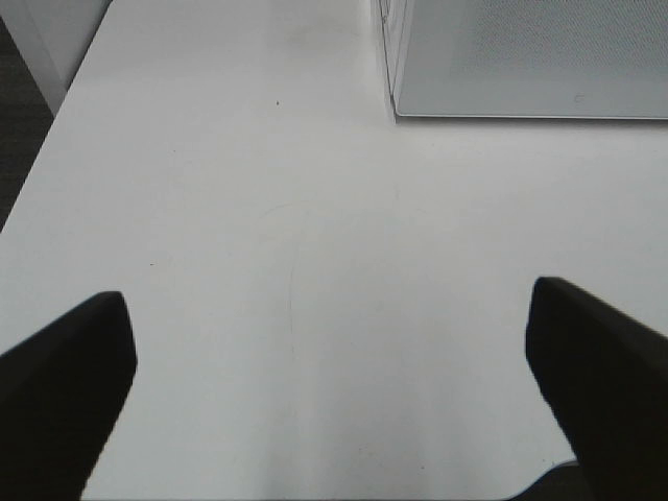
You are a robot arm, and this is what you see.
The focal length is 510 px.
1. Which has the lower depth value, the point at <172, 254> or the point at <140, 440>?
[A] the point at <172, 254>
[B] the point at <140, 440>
B
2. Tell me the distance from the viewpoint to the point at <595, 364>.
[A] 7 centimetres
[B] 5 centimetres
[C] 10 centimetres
C
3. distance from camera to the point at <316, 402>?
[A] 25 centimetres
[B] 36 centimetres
B
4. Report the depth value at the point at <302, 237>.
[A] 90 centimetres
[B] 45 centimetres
B
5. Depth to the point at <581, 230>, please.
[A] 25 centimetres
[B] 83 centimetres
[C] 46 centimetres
C
